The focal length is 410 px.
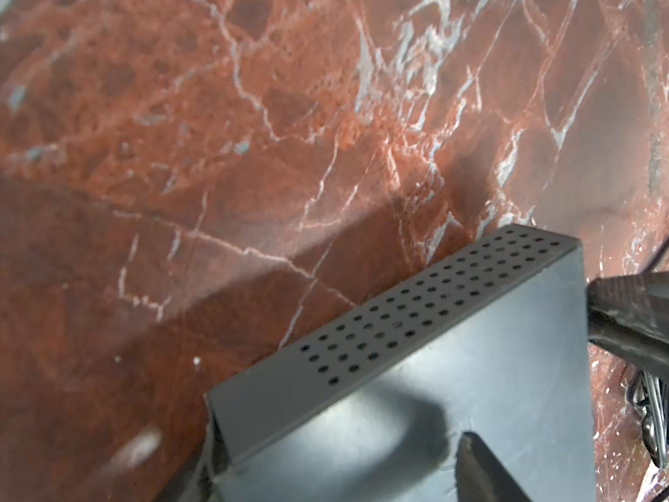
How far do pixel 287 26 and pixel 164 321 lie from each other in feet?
0.211

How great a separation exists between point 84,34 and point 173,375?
65 mm

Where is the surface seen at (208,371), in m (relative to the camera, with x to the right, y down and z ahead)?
(-0.028, 0.025, 0.096)

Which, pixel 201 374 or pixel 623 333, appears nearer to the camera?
pixel 201 374

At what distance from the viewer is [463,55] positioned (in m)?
0.114

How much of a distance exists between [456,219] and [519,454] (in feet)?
0.206

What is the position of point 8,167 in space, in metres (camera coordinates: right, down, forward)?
(-0.055, -0.013, 0.070)

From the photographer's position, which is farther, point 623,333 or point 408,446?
point 623,333

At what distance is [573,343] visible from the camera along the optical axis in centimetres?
11.7

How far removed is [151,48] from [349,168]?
1.94 inches

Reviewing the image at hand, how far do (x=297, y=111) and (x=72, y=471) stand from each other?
0.272 ft

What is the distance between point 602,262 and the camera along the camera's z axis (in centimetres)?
17.3

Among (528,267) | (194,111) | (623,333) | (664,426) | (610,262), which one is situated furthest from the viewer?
(664,426)

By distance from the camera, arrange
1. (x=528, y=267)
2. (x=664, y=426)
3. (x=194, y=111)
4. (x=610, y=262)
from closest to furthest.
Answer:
(x=194, y=111)
(x=528, y=267)
(x=610, y=262)
(x=664, y=426)

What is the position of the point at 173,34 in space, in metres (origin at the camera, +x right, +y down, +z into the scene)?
(-0.031, -0.039, 0.077)

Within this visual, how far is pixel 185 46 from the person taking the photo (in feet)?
0.258

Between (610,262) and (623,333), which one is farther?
(610,262)

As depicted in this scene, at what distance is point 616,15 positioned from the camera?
14.6 centimetres

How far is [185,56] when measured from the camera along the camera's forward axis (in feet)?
0.260

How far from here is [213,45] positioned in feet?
0.266

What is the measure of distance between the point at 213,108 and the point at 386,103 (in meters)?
0.044

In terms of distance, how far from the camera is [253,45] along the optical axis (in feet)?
0.279

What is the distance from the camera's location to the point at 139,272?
0.275 ft
